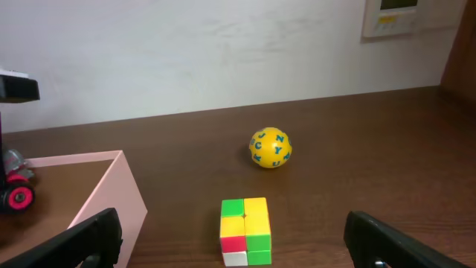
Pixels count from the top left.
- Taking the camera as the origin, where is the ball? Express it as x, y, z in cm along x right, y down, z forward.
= [5.1, 1.6, 35.6]
